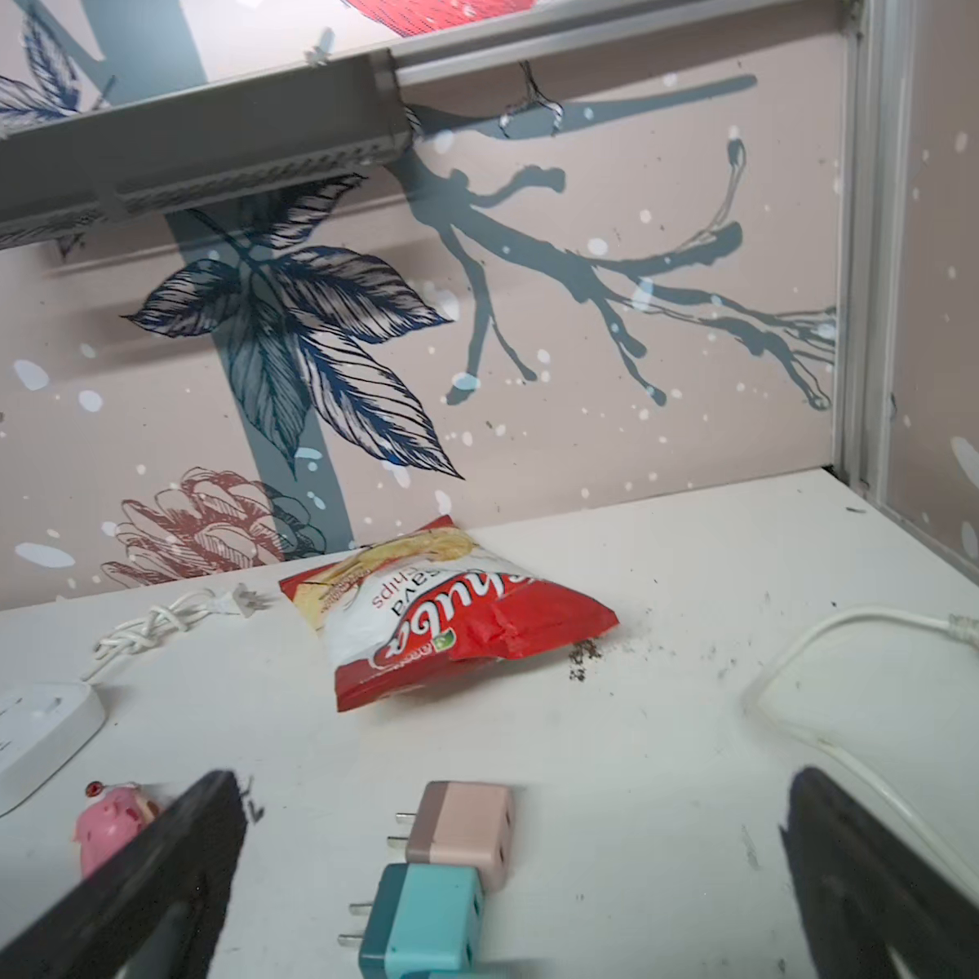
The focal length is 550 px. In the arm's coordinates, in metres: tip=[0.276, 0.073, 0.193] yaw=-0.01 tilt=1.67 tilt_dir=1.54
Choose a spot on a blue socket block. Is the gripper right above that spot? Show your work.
Blue socket block: pixel (427, 915)
Spot straight below the gripper: below the picture
Error right in the picture ≈ -0.064 m
Error up in the picture ≈ 0.088 m
Picture right, in the arm's axes = (cos(yaw), sin(yaw)) = (cos(-0.01), sin(-0.01)) = (1.000, -0.010)
Picture up, in the arm's axes = (-sin(yaw), cos(yaw)) = (0.010, 1.000)
Move = error right × picture right + error up × picture up = -0.064 × (1.000, -0.010) + 0.088 × (0.010, 1.000) = (-0.063, 0.089) m
Goal = tip + move = (0.276, 0.073) + (-0.063, 0.089) = (0.213, 0.162) m
Length of the move = √((-0.063)² + 0.089²) = 0.109 m
Lined up (within 0.02 m)? 0.109 ≥ 0.02, so no
